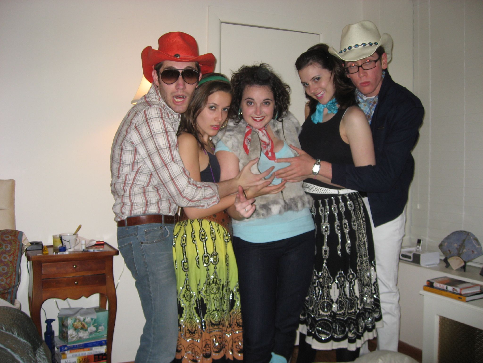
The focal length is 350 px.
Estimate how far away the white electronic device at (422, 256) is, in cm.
256.6
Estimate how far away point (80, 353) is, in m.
2.21
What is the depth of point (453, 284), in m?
2.16
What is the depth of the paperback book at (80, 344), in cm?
221.9
